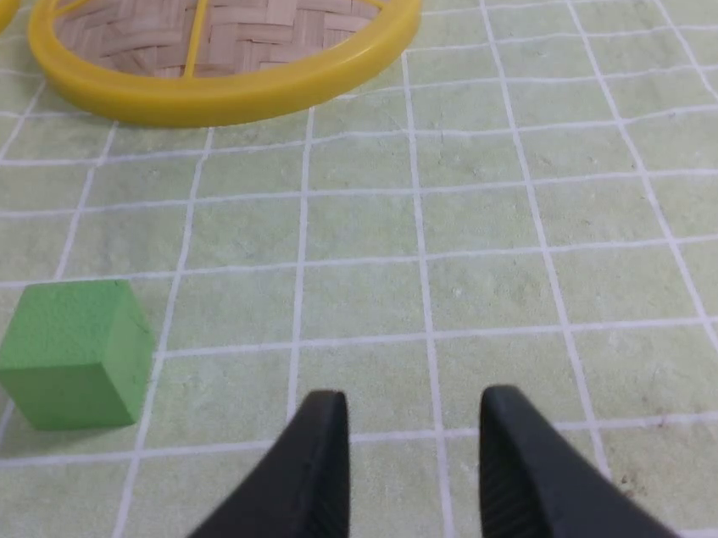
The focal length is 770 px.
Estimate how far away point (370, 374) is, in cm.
27.0
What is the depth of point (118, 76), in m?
0.38
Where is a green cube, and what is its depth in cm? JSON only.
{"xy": [74, 354], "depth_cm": 23.9}
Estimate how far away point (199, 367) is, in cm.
27.7
